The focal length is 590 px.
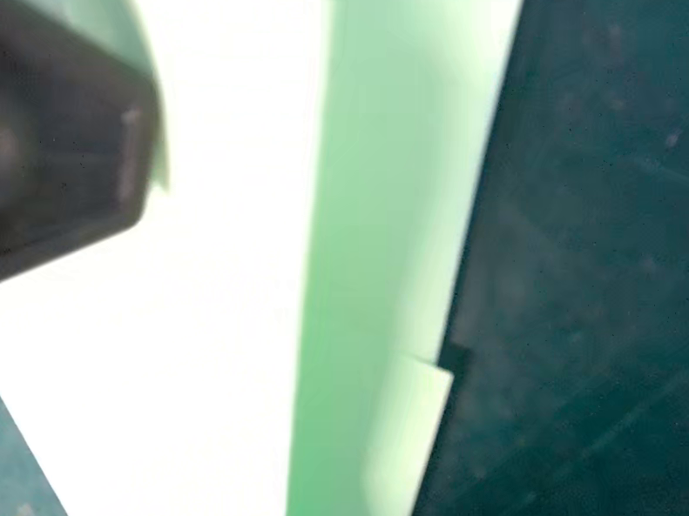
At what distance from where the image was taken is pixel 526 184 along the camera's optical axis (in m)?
0.07

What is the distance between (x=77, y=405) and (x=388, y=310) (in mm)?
60

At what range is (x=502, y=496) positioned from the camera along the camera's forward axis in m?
0.08

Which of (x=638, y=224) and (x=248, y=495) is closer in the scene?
(x=638, y=224)

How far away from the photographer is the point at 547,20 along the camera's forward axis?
69 mm

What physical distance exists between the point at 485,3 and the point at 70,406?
88 mm

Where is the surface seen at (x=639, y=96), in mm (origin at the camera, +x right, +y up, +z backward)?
(30, 16, -69)

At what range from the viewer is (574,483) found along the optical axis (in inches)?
3.04

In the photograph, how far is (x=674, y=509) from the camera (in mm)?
75

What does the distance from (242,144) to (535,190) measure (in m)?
0.04

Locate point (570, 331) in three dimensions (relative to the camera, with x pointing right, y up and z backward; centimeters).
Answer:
(2.6, -0.8, -7.4)

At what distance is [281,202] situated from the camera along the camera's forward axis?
8.1 cm

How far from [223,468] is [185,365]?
1.7 cm

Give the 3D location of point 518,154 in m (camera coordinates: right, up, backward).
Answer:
(0.019, 0.011, -0.073)

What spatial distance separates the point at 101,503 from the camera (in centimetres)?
10.1

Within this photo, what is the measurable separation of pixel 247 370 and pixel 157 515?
3.4cm

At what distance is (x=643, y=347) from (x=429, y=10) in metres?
0.04

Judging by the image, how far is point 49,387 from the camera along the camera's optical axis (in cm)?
10.0

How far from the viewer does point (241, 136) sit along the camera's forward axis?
0.262ft
